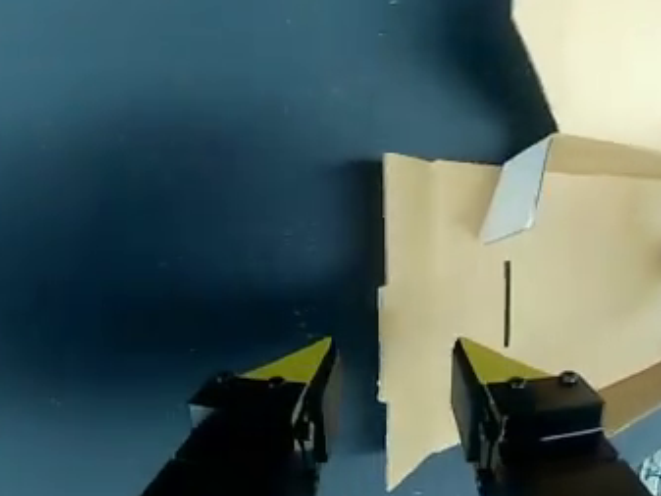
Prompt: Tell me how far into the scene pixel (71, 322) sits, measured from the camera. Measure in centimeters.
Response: About 15.0 cm from the camera.

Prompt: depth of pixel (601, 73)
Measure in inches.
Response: Somewhere near 5.8 in.

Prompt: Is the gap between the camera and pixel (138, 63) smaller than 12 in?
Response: yes

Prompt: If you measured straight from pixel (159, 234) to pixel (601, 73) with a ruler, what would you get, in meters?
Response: It comes to 0.205 m.

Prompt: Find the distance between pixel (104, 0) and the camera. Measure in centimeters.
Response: Estimated at 14.1 cm.

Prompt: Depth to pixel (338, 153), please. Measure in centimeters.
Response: Close to 16.9 cm.

